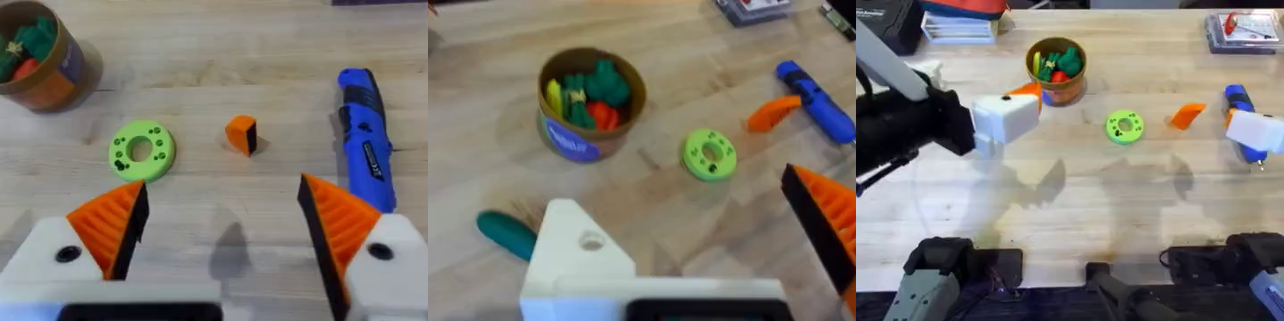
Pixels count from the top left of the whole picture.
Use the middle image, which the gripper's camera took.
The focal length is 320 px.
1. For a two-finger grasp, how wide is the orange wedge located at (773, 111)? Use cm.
About 4.1 centimeters across.
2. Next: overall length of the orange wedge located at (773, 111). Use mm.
It comes to about 95 millimeters.
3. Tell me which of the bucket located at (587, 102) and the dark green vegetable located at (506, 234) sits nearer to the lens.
Should be the dark green vegetable.
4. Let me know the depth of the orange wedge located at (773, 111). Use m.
0.550 meters from the camera.
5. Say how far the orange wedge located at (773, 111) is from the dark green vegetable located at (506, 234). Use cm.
That's roughly 45.4 centimeters.
